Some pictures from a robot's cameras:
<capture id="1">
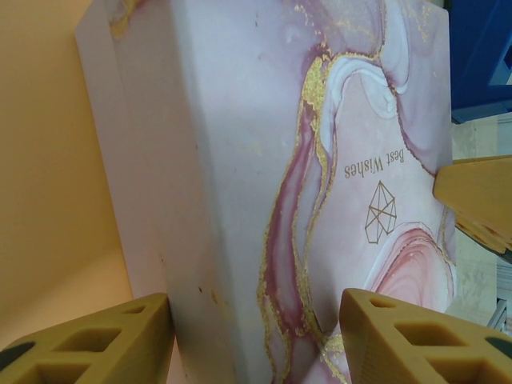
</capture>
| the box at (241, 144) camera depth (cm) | 6.6 |
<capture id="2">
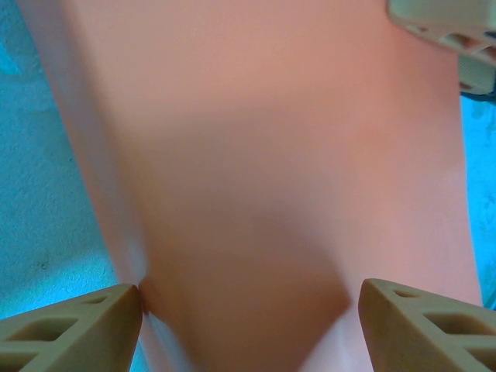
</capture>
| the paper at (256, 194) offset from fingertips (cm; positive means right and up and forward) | (0.2, 2.9, 1.1) |
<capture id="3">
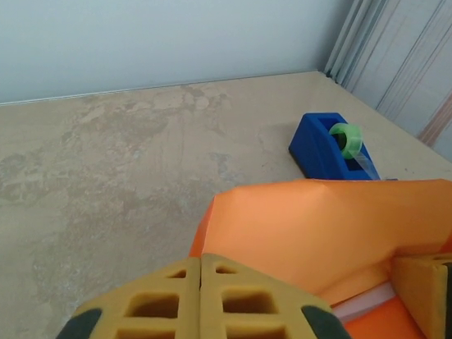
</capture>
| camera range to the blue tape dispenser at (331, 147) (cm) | 38.9 |
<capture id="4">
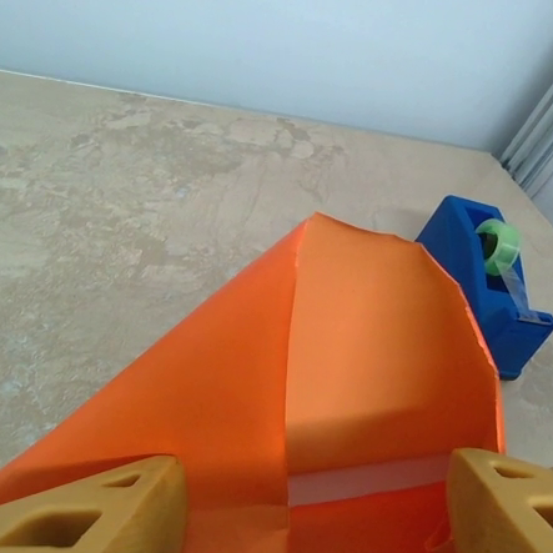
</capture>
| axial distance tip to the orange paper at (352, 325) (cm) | 1.7 |
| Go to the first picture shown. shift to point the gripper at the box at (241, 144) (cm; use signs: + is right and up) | (-0.3, 5.2) |
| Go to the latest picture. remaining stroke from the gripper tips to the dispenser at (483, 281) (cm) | 28.1 |
